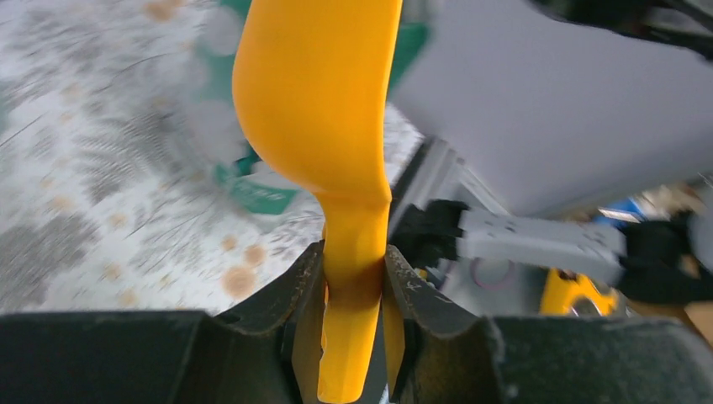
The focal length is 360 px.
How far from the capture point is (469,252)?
511 mm

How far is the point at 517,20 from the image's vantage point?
0.602 metres

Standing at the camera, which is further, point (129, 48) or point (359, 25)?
point (129, 48)

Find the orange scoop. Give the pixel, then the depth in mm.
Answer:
[315,93], 87 mm

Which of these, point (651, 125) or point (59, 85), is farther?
point (651, 125)

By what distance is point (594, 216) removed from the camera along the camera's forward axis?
0.760m

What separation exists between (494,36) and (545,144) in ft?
0.797

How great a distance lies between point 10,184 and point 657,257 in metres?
0.723

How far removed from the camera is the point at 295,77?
0.087 m

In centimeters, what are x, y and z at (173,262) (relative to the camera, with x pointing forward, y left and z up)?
(44.4, 22.8, -7.0)

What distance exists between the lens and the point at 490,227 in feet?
1.628

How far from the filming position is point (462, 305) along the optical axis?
0.674 meters

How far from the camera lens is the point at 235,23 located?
1.003 feet

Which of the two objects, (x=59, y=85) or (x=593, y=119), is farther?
(x=593, y=119)

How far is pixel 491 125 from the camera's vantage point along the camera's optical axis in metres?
0.754

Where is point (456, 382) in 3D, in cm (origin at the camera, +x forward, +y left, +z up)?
(4.6, -1.3, -2.3)

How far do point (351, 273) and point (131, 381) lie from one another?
0.334 feet
